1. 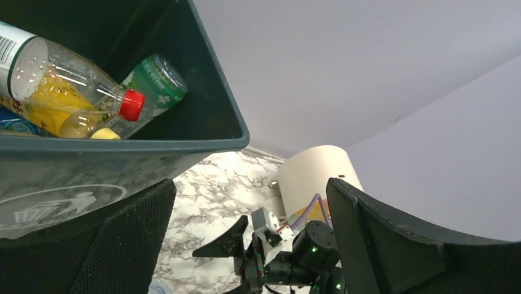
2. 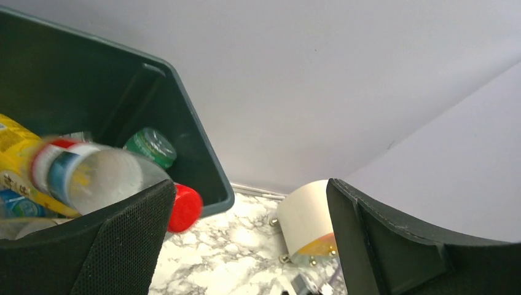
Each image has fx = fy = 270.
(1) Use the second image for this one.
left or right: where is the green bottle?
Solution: left
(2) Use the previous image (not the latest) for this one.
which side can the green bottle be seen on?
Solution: left
